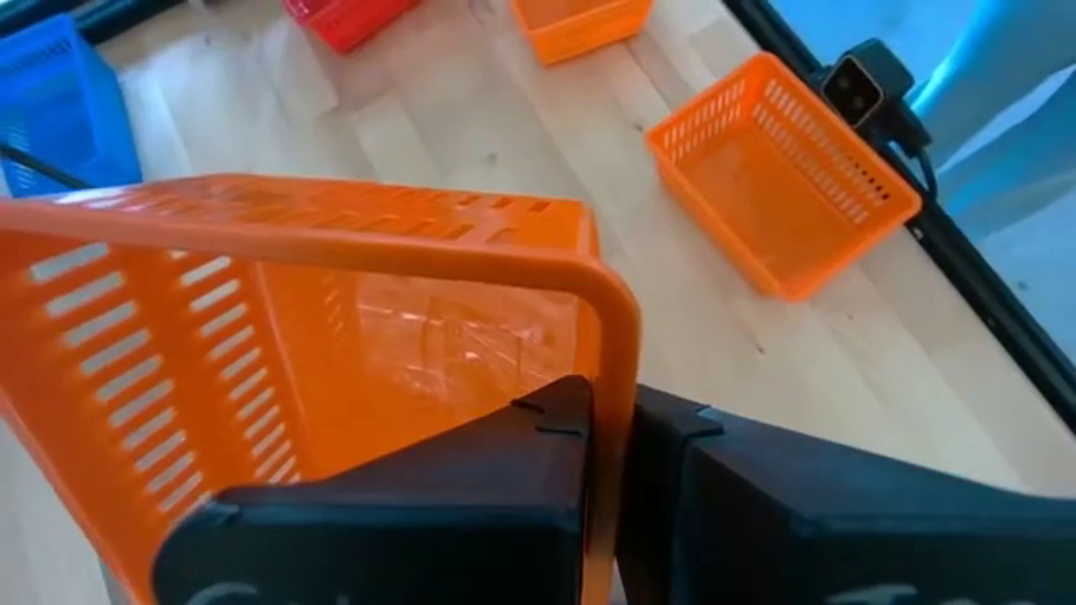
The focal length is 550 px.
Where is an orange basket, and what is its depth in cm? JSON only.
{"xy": [794, 195], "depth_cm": 41.6}
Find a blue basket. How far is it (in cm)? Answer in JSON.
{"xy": [64, 123], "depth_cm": 50.1}
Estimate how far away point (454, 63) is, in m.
0.485
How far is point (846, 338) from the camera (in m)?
0.390
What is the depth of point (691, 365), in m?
0.395
